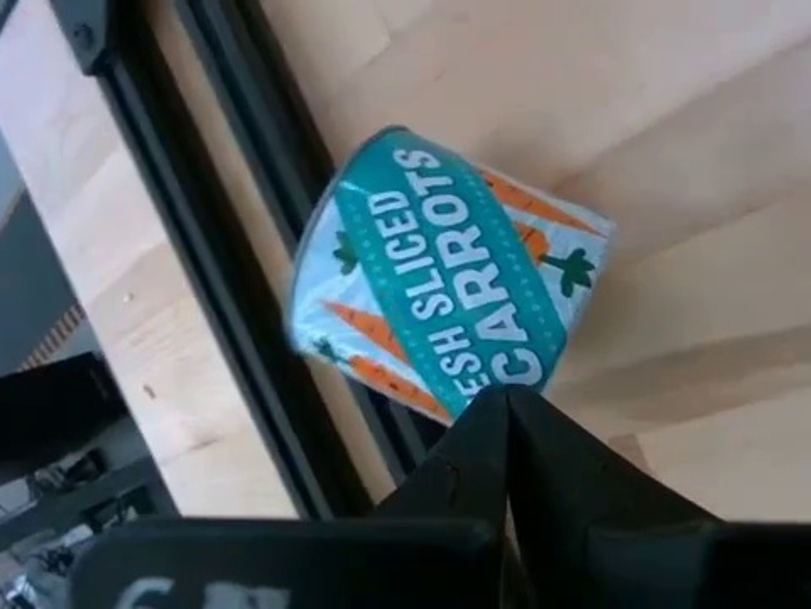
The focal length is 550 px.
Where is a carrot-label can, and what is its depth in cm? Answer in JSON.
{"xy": [451, 259], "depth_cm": 12.0}
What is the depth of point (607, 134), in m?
0.154
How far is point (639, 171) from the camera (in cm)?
15.2
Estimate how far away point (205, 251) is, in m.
0.218
